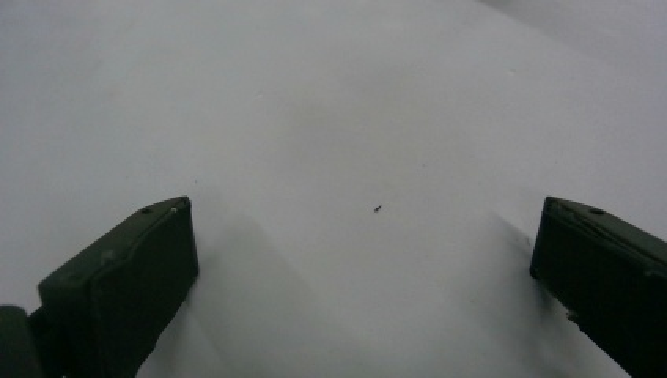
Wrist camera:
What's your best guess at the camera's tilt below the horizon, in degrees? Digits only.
64

